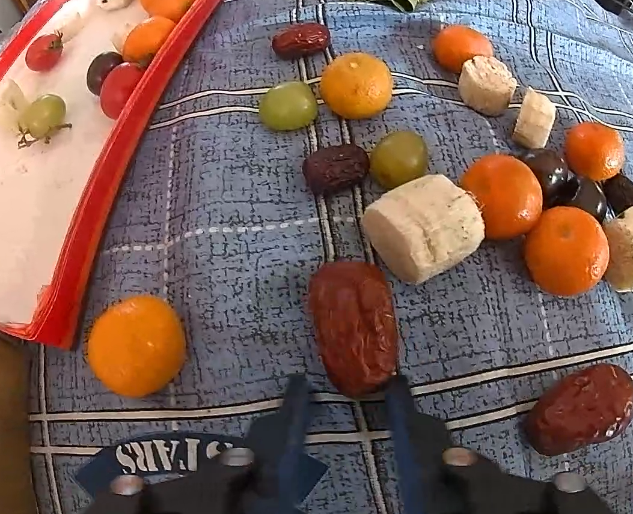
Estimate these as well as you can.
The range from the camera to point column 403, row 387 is 10.6 centimeters.
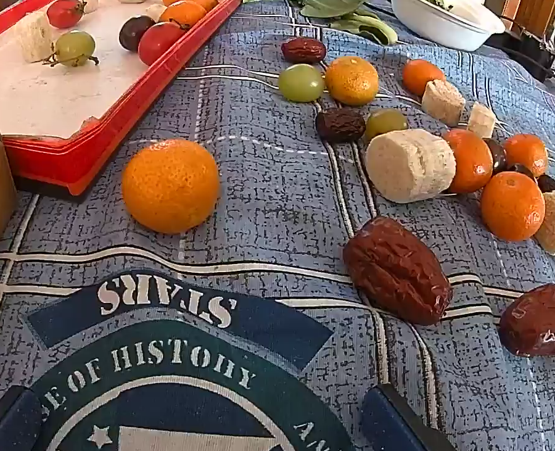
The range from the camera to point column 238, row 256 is 13.8 centimeters.
